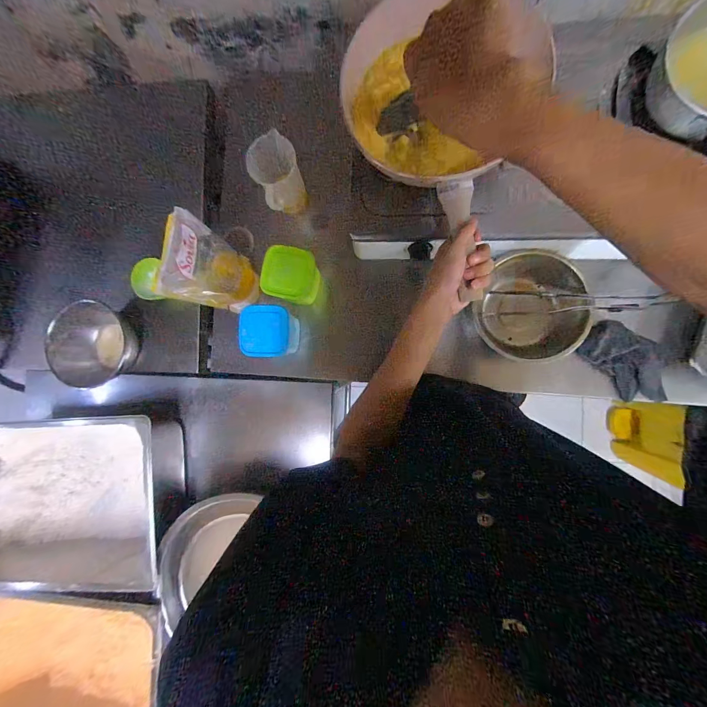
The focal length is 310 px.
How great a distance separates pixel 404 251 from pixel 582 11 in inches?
32.91

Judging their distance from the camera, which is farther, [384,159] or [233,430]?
[233,430]

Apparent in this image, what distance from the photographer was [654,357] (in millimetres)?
576

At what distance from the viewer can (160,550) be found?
0.602 metres

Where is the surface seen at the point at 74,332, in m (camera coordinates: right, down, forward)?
(-0.613, -0.046, 0.674)

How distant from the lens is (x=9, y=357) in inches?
29.47

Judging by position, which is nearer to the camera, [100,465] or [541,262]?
[541,262]

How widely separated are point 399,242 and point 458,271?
0.228 metres

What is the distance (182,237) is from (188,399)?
1.320 ft

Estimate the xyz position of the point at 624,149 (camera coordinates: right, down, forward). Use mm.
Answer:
(191, -144, 216)

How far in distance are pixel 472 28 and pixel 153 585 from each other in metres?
0.902

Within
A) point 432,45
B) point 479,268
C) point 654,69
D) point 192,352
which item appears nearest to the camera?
point 432,45

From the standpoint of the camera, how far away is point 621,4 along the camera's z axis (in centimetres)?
76.3

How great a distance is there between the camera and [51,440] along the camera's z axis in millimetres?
762

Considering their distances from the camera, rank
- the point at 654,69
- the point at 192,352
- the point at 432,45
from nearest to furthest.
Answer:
the point at 432,45 < the point at 654,69 < the point at 192,352

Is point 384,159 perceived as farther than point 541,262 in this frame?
No

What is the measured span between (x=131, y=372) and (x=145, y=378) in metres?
0.028

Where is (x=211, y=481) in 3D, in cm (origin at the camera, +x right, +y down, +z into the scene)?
(-33.9, 30.5, 73.2)

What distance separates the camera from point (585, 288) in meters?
0.571

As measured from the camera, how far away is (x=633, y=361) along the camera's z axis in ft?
1.934

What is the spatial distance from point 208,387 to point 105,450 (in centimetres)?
31.3

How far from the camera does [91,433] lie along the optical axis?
76.5 centimetres

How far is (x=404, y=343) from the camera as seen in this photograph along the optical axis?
0.451 meters
